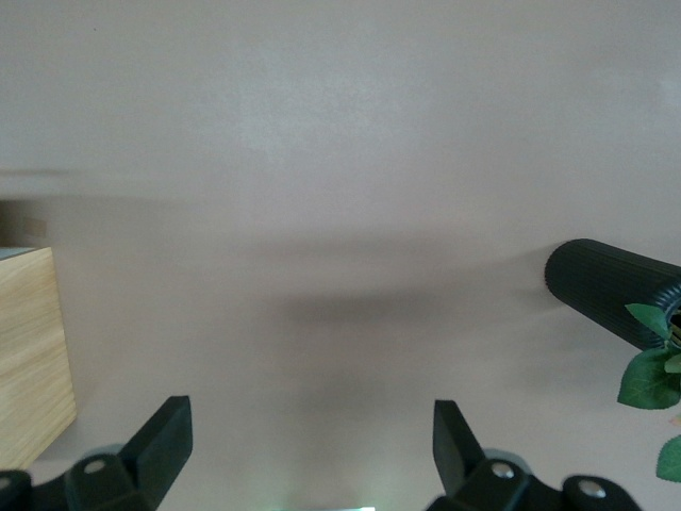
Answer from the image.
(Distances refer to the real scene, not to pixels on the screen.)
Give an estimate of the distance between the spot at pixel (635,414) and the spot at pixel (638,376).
14.8 inches
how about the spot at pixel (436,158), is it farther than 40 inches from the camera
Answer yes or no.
No
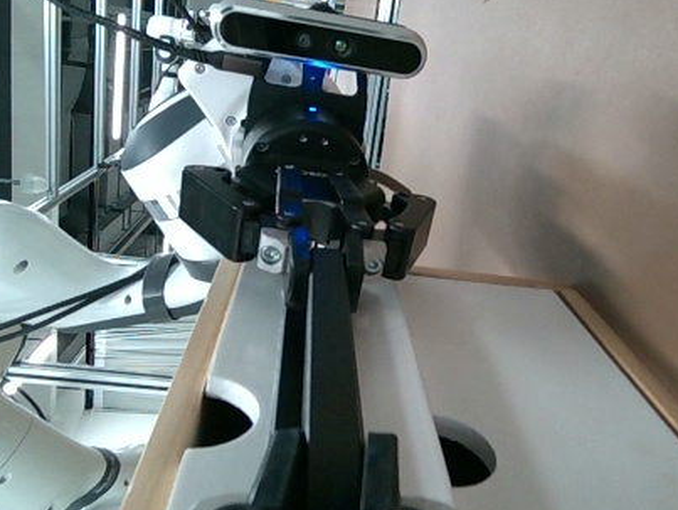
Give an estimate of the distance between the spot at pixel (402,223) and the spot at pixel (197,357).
4.3 inches
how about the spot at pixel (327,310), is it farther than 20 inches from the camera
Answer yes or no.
No
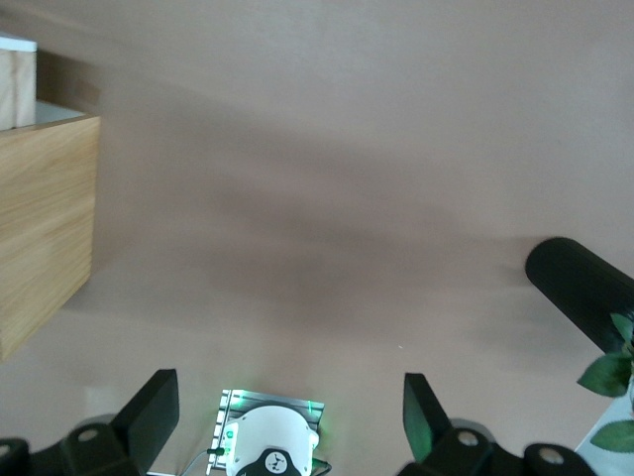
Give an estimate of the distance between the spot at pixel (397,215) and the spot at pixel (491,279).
8.1 inches
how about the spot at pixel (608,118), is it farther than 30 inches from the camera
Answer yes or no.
No
